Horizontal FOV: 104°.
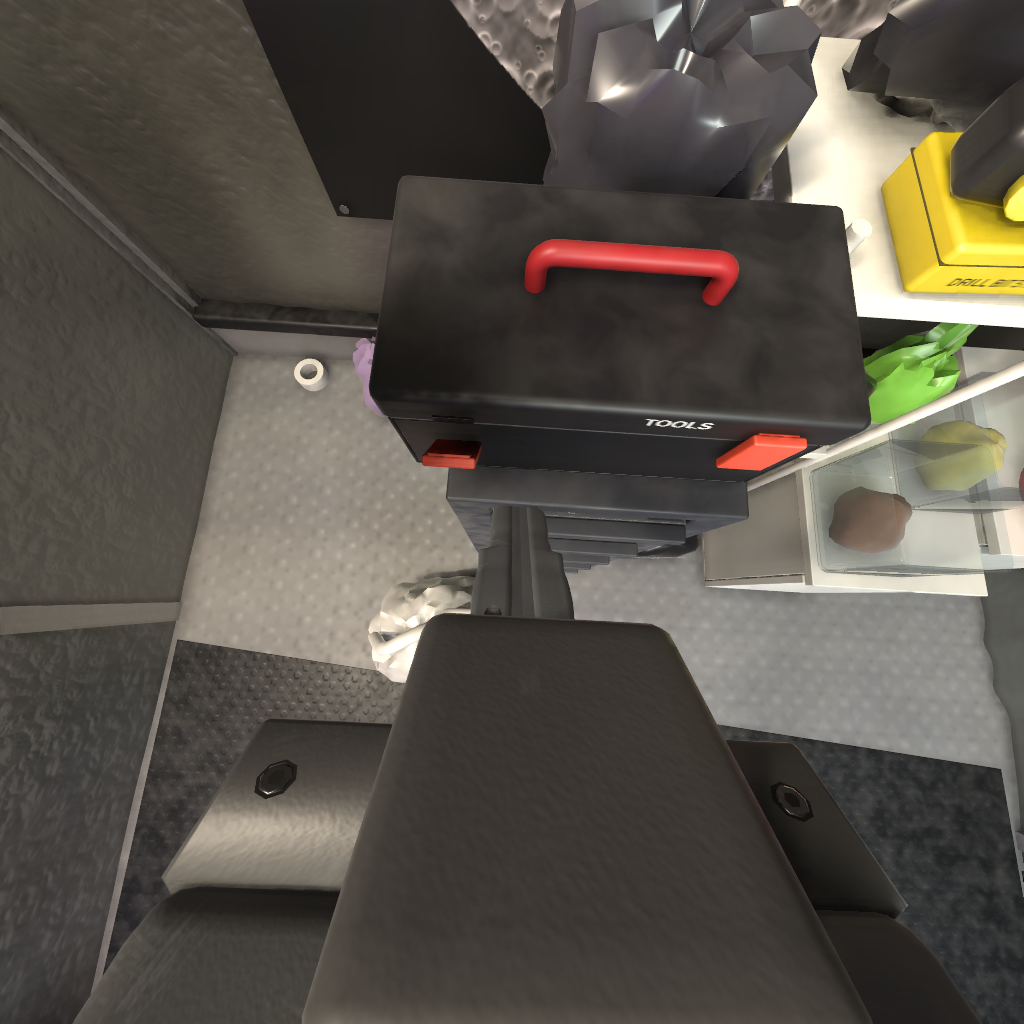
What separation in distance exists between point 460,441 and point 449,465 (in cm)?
4.5

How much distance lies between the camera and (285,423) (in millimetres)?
1237

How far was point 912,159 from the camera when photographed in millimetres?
346

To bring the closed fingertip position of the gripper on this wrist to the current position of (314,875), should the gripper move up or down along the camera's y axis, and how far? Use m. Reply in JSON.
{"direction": "down", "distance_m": 0.033}

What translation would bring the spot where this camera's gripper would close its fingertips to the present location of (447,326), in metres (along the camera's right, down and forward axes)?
(-0.045, -0.126, 0.089)

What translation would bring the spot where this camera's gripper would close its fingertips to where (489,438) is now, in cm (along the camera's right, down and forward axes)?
(-2.0, -6.3, 14.3)

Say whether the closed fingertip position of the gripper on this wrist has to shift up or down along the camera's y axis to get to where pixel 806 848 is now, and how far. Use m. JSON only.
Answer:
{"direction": "down", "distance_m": 0.035}

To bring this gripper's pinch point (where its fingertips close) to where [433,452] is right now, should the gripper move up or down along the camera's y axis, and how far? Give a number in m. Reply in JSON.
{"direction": "up", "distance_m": 0.045}

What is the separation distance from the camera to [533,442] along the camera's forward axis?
1.032 feet

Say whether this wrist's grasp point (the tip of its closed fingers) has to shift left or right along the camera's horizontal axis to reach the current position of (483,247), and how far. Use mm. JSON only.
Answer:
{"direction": "left", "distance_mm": 22}

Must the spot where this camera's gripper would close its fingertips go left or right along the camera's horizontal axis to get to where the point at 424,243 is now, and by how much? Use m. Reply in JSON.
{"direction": "left", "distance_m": 0.062}

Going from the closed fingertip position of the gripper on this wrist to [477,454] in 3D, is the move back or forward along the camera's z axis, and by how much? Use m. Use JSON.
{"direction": "forward", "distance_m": 0.108}

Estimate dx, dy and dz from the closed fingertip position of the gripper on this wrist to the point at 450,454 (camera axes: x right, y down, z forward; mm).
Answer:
(-43, -43, 94)

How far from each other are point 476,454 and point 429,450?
32mm

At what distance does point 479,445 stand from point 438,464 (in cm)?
4.5

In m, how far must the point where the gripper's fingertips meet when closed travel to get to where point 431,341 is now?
0.154

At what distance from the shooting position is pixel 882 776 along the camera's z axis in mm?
1068

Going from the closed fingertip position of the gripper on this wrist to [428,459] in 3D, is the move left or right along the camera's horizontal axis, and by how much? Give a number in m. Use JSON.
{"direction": "left", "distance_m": 0.058}

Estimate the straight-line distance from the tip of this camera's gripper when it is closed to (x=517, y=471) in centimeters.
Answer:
22.0

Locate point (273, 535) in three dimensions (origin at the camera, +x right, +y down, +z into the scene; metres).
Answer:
(-0.702, 0.069, 1.165)
